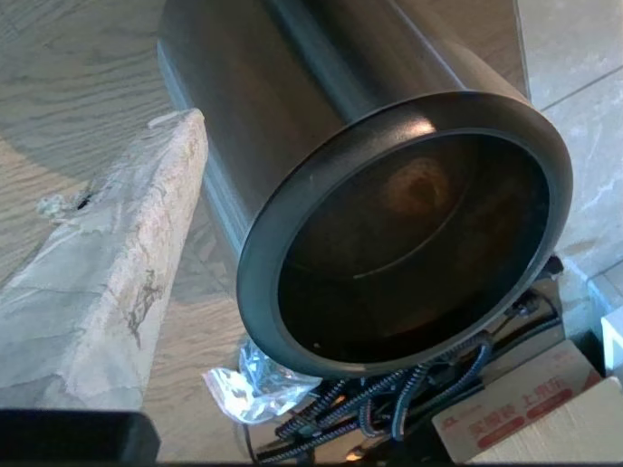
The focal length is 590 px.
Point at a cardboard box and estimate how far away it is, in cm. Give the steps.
Pixel: (557, 376)
Edge pixels: (443, 443), (585, 359)
Apparent span = sqrt((585 - 443)^2 + (443 - 359)^2) = 165 px
Actual span ≈ 28.7 cm
Distance from the camera = focal length * actual span / apparent span = 590 * 28.7 / 165 = 102.6 cm
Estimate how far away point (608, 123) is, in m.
0.832
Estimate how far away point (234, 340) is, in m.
0.792
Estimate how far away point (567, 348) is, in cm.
104.8
